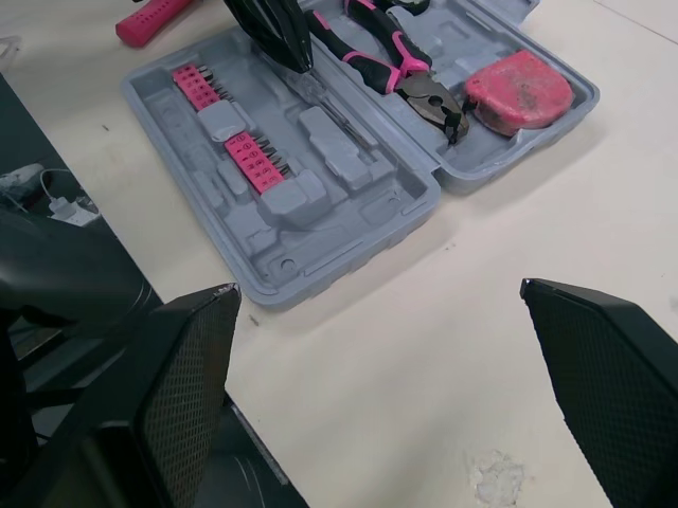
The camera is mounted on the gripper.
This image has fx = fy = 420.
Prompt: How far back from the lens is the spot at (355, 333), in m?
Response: It's roughly 0.214 m from the lens.

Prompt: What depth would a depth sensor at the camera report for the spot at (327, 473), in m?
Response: Depth: 0.186 m.

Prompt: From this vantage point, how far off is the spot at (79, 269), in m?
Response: It's 0.364 m away.

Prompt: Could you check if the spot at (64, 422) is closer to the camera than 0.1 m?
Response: yes

